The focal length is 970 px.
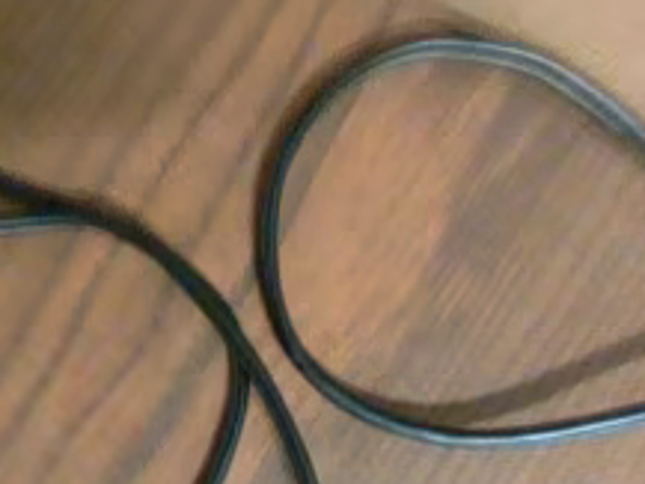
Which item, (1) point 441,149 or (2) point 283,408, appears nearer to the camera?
(2) point 283,408

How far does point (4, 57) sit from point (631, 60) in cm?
14.9

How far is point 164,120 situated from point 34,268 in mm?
50

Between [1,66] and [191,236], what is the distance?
0.064m

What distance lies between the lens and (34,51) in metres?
0.236

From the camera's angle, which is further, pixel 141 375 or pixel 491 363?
pixel 491 363

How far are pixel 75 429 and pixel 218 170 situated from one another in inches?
2.87

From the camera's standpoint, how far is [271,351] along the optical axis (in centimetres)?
23.8

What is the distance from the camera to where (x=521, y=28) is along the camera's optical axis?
0.253 m

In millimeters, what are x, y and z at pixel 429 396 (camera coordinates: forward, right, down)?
(245, 25, 38)

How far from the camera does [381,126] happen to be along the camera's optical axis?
253 mm

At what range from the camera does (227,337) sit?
235 millimetres

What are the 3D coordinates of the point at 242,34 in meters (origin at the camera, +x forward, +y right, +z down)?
(0.249, -0.021, -0.053)

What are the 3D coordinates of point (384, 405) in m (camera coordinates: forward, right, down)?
(0.242, 0.014, 0.040)

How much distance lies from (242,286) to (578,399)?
0.088 m

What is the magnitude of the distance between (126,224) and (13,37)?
56mm

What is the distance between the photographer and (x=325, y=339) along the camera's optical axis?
0.241 meters

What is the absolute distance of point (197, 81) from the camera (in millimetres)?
244

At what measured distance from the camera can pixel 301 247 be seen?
0.799ft

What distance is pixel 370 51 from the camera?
256mm
